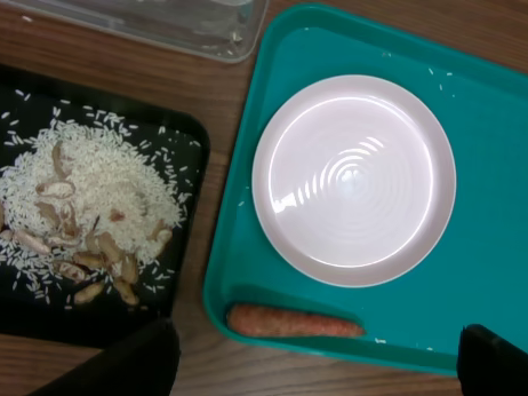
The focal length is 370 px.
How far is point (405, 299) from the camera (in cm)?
36.4
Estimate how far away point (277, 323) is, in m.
0.316
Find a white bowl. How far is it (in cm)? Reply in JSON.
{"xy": [356, 169], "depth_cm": 34.6}
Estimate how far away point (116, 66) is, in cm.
30.6
